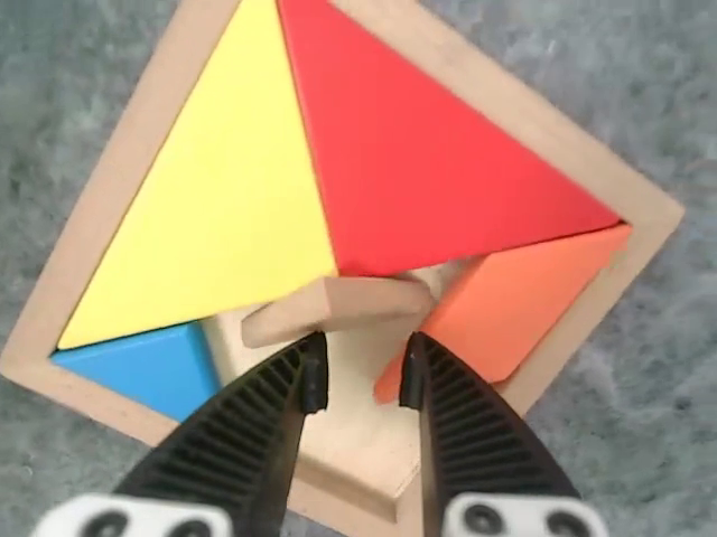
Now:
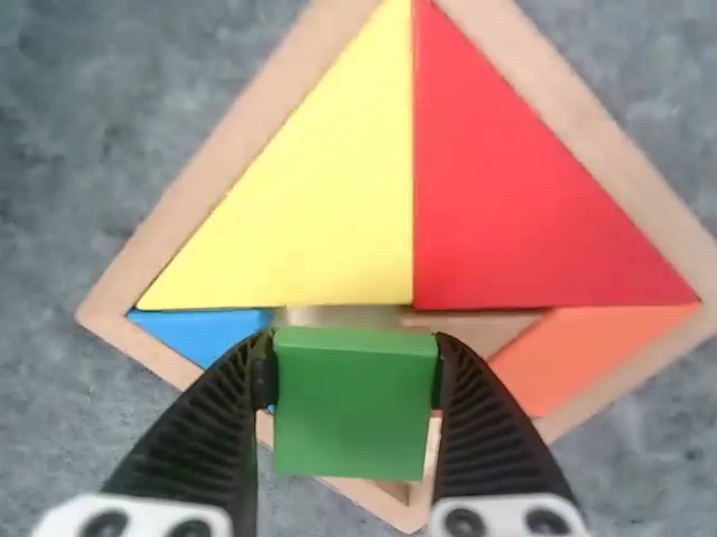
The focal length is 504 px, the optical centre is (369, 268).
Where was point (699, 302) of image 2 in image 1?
[626, 225]
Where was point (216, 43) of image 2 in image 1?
[105, 60]
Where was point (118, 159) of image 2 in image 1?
[25, 193]
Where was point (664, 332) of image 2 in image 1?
[605, 266]
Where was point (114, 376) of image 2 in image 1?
[55, 437]
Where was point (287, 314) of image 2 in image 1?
[219, 323]
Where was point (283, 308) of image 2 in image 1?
[213, 317]
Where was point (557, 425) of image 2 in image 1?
[526, 393]
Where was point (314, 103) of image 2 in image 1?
[203, 93]
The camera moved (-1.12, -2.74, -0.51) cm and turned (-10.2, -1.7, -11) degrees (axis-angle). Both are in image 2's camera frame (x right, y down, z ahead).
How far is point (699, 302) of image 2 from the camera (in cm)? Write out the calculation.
In image 1: (626, 225)
Lens distortion: small
Without the rotation = (626, 225) rotated by (10.2, 1.7, 11) degrees = (664, 186)
Disparity in y = 186 - 302 = -116 px
Pixels from centre = 186 - 268 = -82 px
Depth = (focal length · move down - pixels from centre · move ahead) / disparity = (504 · (-2.74) - (-82) · (-0.51)) / (-116) = (-1380.96 - 41.82) / (-116) = -1422.78 / (-116) = 12.3 cm
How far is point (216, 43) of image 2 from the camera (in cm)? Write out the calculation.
In image 1: (105, 60)
Lens distortion: small
Without the rotation = (105, 60) rotated by (10.2, 1.7, 11) degrees = (154, -102)
Disparity in y = -102 - 43 = -145 px
Pixels from centre = -102 - 268 = -370 px
Depth = (focal length · move down - pixels from centre · move ahead) / disparity = (504 · (-2.74) - (-370) · (-0.51)) / (-145) = (-1380.96 - 188.7) / (-145) = -1569.66 / (-145) = 10.8 cm
